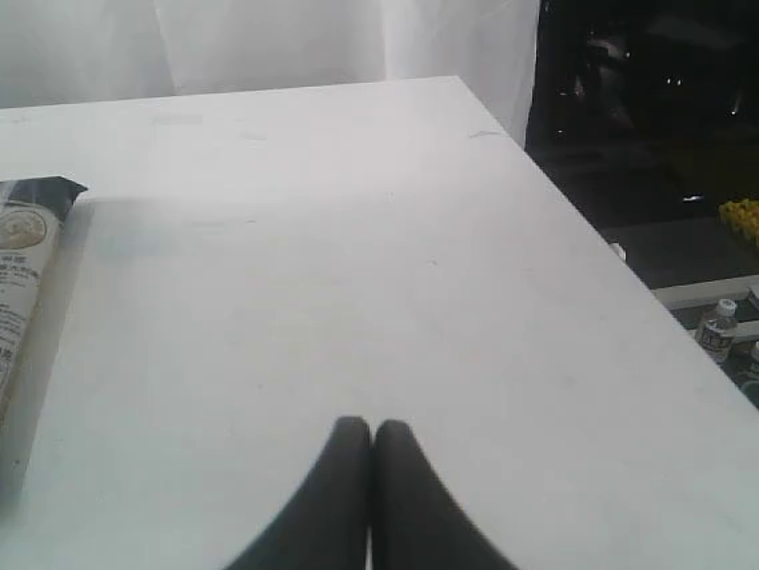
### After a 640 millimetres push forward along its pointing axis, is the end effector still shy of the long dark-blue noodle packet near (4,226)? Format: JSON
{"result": false}

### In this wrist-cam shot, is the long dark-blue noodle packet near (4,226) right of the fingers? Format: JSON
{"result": false}

